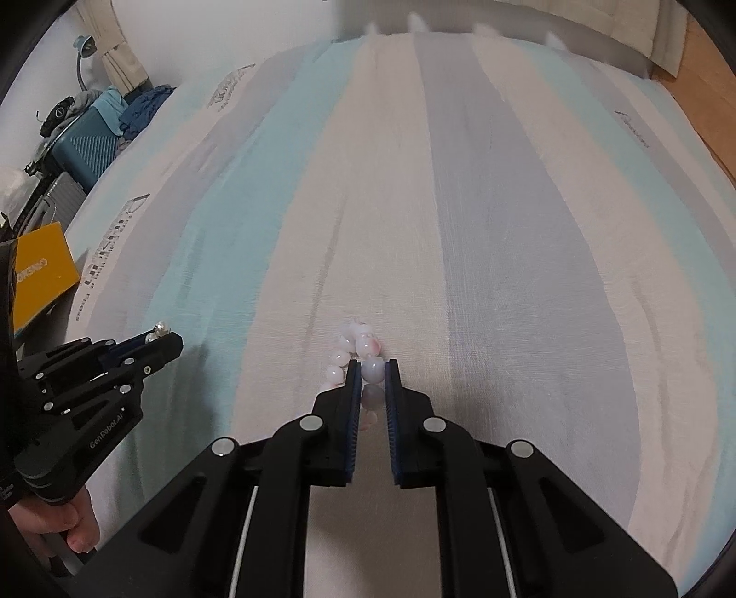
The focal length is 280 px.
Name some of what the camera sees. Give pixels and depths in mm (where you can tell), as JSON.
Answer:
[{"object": "pearls", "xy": [158, 332], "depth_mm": 155}, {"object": "sheet", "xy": [460, 230], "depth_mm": 230}, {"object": "yellow box", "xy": [39, 271]}, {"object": "pink bead bracelet", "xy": [356, 347]}]

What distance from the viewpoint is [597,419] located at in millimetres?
138

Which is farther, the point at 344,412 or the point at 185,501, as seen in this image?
the point at 344,412

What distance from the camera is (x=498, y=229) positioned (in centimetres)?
22.6

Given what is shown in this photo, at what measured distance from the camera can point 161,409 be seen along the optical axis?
175 millimetres

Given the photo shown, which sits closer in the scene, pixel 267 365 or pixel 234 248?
pixel 267 365

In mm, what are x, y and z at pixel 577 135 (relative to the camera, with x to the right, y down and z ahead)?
(320, -261, 307)

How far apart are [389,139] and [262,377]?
1.008ft

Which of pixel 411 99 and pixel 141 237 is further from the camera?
pixel 411 99

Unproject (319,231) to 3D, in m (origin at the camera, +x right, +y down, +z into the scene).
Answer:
(-0.051, -0.061, 0.247)

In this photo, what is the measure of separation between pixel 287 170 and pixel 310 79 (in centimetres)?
38.1

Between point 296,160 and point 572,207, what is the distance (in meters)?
0.33

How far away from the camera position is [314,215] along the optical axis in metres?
0.26

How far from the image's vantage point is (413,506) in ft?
0.44

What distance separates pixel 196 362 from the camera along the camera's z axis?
193mm

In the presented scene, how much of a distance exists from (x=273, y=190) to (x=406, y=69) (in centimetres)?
43.2

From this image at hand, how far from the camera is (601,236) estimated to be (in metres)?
0.21

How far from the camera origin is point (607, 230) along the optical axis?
21.4 centimetres
